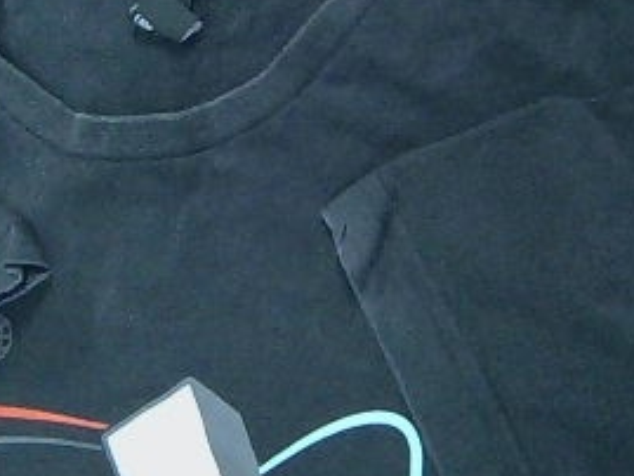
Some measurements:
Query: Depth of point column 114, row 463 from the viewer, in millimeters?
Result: It's roughly 371 millimeters from the lens.
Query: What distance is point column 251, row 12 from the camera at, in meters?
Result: Maybe 0.37 meters.
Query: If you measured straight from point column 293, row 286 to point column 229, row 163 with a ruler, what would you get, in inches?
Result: I get 2 inches.
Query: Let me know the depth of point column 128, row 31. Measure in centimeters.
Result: Roughly 39 centimeters from the viewpoint.
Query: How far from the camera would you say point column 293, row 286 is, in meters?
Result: Its depth is about 0.35 meters.
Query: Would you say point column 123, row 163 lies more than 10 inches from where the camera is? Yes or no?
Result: Yes.
